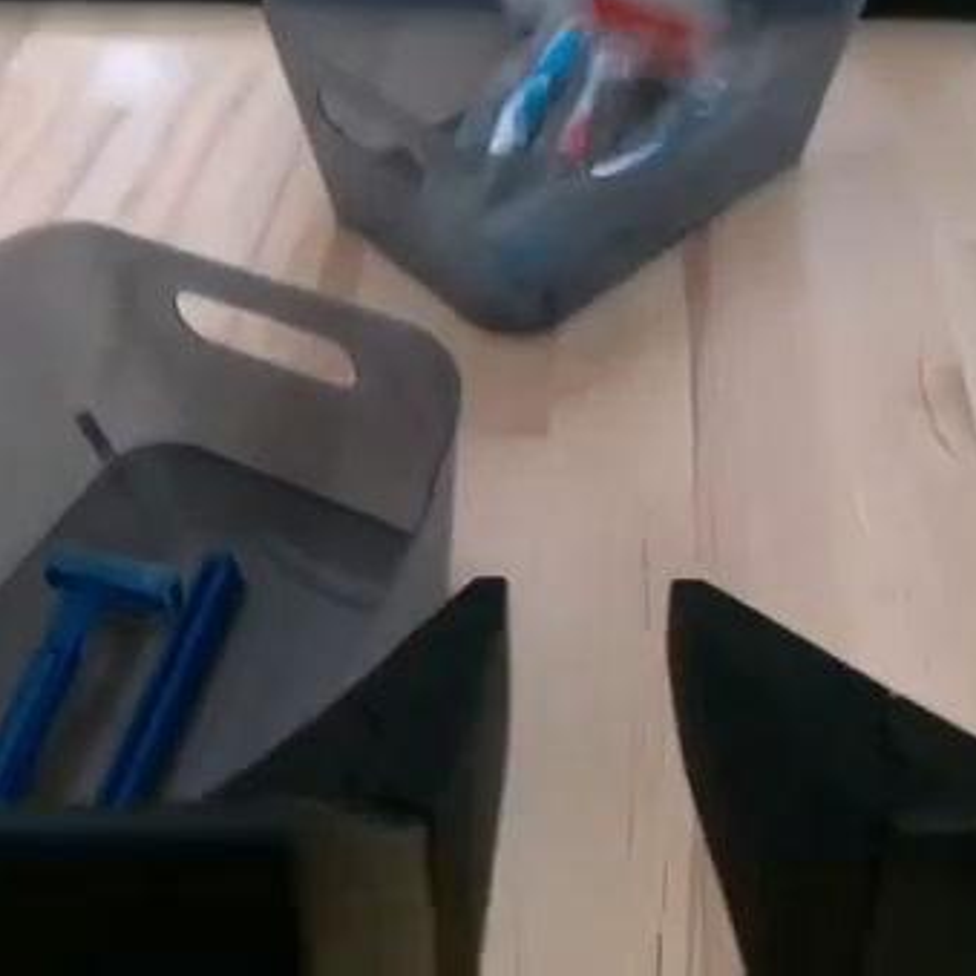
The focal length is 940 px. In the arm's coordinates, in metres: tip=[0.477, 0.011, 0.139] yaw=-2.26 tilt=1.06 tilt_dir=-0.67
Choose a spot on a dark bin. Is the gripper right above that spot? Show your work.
Dark bin: at (395, 35)
Where the gripper would land: (569, 943)
Error right in the image ≈ -0.059 m
Error up in the image ≈ 0.314 m
Image right, in the arm's axes = (cos(yaw), sin(yaw)) = (cos(-2.26), sin(-2.26)) = (-0.636, -0.772)
Image up, in the arm's axes = (-sin(yaw), cos(yaw)) = (0.772, -0.636)
Move = error right × image right + error up × image up = -0.059 × (-0.636, -0.772) + 0.314 × (0.772, -0.636) = (0.280, -0.154) m
Goal = tip + move = (0.477, 0.011) + (0.280, -0.154) = (0.757, -0.143) m
Distance to move = √(0.280² + (-0.154)²) = 0.320 m
Lined up (within 0.02 m)? 0.320 ≥ 0.02, so no
